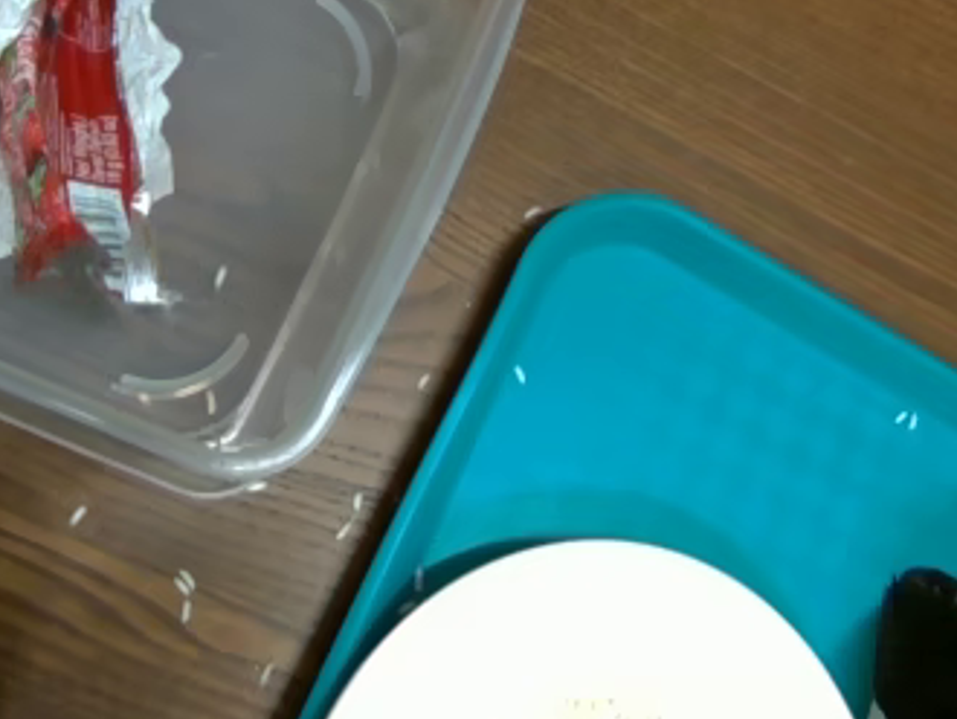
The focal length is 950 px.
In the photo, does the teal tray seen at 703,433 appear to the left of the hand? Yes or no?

No.

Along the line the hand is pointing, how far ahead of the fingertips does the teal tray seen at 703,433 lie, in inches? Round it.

Around 8 inches.

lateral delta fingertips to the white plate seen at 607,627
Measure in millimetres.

Right: 54 millimetres.

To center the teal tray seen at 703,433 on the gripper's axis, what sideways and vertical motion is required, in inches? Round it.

Right: 4 inches and down: 5 inches.

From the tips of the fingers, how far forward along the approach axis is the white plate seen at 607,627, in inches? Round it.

Around 6 inches.

